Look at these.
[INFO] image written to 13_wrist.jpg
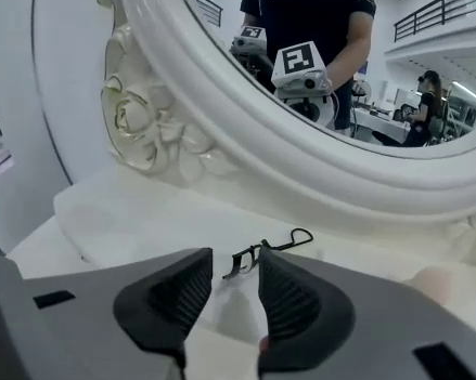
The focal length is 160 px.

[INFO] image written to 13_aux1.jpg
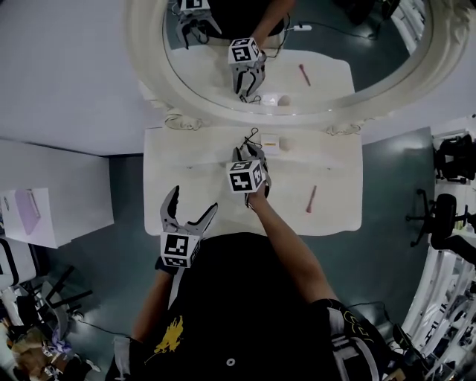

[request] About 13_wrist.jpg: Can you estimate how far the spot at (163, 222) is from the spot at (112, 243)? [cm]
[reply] They're about 5.9 cm apart.
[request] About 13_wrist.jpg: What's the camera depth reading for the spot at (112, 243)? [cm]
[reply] 14.3 cm or so.
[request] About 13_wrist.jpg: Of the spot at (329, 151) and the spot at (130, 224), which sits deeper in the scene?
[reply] The spot at (130, 224) sits farther back.
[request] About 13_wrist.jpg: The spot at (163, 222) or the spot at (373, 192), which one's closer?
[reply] The closer one is the spot at (373, 192).
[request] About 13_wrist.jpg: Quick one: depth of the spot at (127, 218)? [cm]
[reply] Maybe 17.1 cm.
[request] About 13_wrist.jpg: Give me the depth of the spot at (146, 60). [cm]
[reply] The depth is 12.6 cm.
